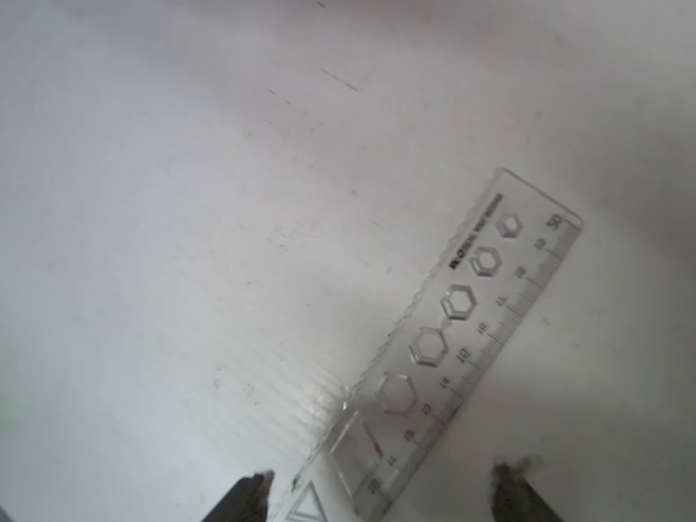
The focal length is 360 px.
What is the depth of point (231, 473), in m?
0.128
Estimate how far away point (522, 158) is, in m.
0.112
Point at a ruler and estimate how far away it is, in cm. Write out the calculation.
Pixel: (495, 270)
Opposite edges: (361, 379), (442, 432)
Size in pixels = √((442 - 361)² + (432 - 379)²) = 97 px
Real size ≈ 3.0 cm
Depth = focal length × real size / size in pixels = 360 × 3.0 / 97 = 11.1 cm
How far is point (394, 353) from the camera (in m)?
0.118
